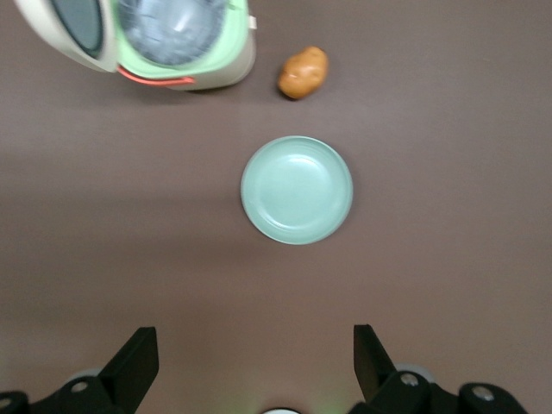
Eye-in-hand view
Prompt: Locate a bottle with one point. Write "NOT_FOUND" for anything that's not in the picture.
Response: NOT_FOUND

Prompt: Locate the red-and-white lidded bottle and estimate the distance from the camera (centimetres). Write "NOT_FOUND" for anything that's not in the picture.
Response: NOT_FOUND

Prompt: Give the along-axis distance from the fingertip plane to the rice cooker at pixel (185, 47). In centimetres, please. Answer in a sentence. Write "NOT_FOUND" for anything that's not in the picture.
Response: Projected onto the approach axis, the distance from the fingertips to the rice cooker at pixel (185, 47) comes to 30.7 cm.

